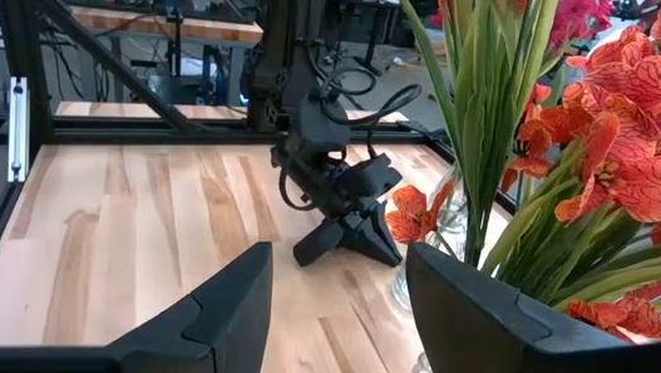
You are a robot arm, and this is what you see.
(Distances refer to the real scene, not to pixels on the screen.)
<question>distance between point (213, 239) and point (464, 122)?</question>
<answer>approx. 39.8 cm</answer>
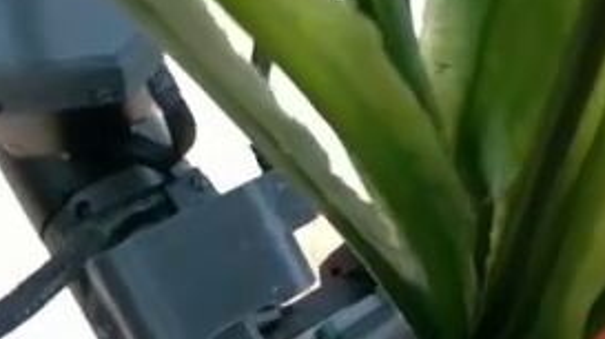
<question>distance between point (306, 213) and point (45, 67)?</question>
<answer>approx. 6.9 cm</answer>
